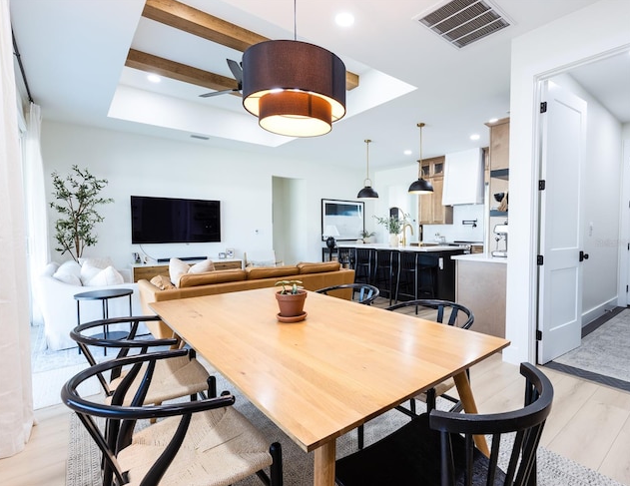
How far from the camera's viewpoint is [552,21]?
2.50 meters

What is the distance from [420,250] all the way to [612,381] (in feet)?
8.59

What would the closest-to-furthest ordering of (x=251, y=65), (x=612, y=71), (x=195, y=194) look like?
(x=251, y=65) < (x=612, y=71) < (x=195, y=194)

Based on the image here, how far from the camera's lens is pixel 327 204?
7.97 meters

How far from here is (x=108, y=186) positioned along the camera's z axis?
208 inches

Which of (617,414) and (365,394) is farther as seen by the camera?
(617,414)

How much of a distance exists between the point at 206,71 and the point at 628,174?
19.6 ft

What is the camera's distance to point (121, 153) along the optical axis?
5387 mm

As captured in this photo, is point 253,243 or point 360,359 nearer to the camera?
point 360,359

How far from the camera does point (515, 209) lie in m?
2.80

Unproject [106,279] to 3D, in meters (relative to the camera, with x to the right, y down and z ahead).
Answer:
(-2.35, 0.42, 3.68)

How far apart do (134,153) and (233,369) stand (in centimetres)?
554

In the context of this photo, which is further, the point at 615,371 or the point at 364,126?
the point at 364,126

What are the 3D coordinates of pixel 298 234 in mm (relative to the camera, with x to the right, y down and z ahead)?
(-410, -217, 7921)

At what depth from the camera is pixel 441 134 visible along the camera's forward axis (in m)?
5.42

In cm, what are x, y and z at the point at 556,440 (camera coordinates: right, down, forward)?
(137, 112, 186)

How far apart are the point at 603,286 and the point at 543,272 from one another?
99.4 inches

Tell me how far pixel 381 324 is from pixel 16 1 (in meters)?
3.16

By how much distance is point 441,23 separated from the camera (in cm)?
250

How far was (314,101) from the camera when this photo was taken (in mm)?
1643

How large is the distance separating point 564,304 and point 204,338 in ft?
10.4

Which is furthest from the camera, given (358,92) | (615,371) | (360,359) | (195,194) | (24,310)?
(195,194)

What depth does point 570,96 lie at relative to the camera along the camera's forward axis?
299cm
